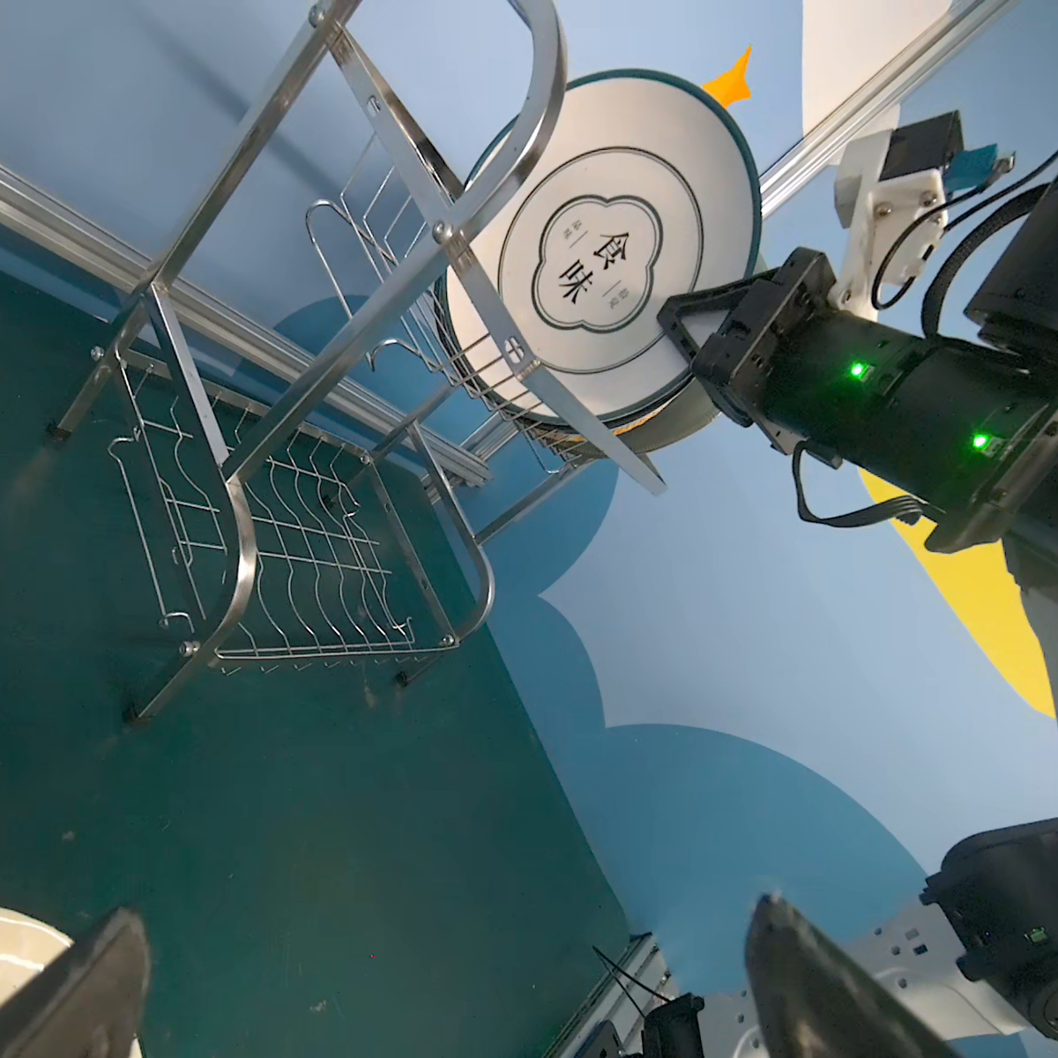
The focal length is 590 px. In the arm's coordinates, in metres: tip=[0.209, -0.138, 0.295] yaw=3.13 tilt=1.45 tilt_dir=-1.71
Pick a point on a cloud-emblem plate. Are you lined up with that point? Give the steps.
Cloud-emblem plate: pixel (610, 256)
Spot straight below the gripper: below the image
Gap right in the image: about 0.060 m
Gap up in the image: about 0.390 m
Image right, in the arm's axes = (cos(yaw), sin(yaw)) = (cos(3.13), sin(3.13)) = (-1.000, 0.012)
Image up, in the arm's axes = (-sin(yaw), cos(yaw)) = (-0.012, -1.000)
Move = gap right * image right + gap up * image up = 0.060 * (-1.000, 0.012) + 0.390 * (-0.012, -1.000) = (-0.065, -0.389) m
New position = tip + move = (0.209, -0.138) + (-0.065, -0.389) = (0.144, -0.527) m
Length of the move = sqrt((-0.065)^2 + (-0.389)^2) = 0.394 m
Lined up (within 0.02 m)? 0.394 >= 0.02, so no
